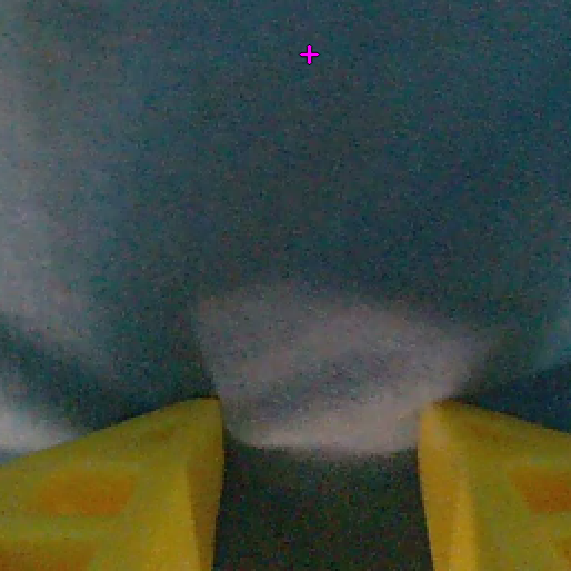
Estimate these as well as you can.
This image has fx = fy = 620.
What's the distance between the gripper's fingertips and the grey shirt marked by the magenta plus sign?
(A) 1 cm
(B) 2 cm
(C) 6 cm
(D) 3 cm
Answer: C
